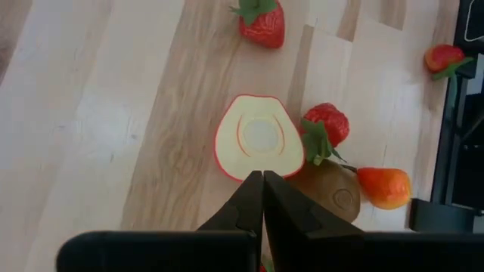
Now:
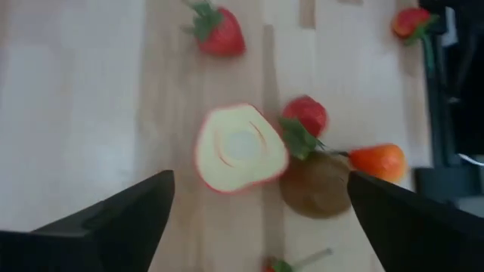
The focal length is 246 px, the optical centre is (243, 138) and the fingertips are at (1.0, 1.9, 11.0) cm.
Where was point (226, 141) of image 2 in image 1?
[247, 128]
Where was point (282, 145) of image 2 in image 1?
[300, 146]
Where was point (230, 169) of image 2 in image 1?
[245, 157]
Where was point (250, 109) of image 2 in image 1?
[276, 103]
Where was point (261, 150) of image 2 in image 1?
[279, 146]
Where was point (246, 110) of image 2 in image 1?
[272, 103]
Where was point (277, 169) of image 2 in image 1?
[291, 168]
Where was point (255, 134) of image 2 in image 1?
[276, 128]
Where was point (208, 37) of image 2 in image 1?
[253, 22]
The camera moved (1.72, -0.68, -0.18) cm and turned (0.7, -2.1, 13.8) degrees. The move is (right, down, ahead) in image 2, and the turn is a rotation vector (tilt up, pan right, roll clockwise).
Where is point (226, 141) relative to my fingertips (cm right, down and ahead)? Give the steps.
Same point in image 1: (247, 128)
Lens distortion: small
Corrected for the turn = (247, 128) rotated by (-0.7, 2.1, -13.8) degrees = (254, 129)
Disparity in x = 254 - 226 = 28 px
Pixels from centre = 254 - 243 = 11 px
Depth = (focal length × move right - pixels from centre × move ahead) / disparity = (246 × 1.72 - 11 × (-0.18)) / 28 = (423.12 - (-1.98)) / 28 = 425.1 / 28 = 15.2 cm
Right of the camera = (x - centre x) × depth / focal length = (226 - 243) × 15.2 / 246 = -1.1 cm
Down from the camera = (y - centre y) × depth / focal length = (141 - 138) × 15.2 / 246 = 0.2 cm
From the fingertips = (right, down, depth) - fingertips = (-1.1, 0.2, 15.2) - (1.0, 1.9, 11.0) = (-2.1, -1.7, 4.2) cm
Between the fingers? no
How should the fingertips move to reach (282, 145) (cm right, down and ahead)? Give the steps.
Same point in image 1: (300, 146)
Lens distortion: small
Corrected for the turn = (300, 146) rotated by (-0.7, 2.1, -13.8) degrees = (310, 134)
Disparity in x = 310 - 282 = 28 px
Pixels from centre = 310 - 243 = 67 px
Depth = (focal length × move right - pixels from centre × move ahead) / disparity = (246 × 1.72 - 67 × (-0.18)) / 28 = (423.12 - (-12.06)) / 28 = 435.18 / 28 = 15.5 cm
Right of the camera = (x - centre x) × depth / focal length = (282 - 243) × 15.5 / 246 = 2.5 cm
Down from the camera = (y - centre y) × depth / focal length = (145 - 138) × 15.5 / 246 = 0.4 cm
From the fingertips = (right, down, depth) - fingertips = (2.5, 0.4, 15.5) - (1.0, 1.9, 11.0) = (1.5, -1.5, 4.5) cm
Between the fingers? no
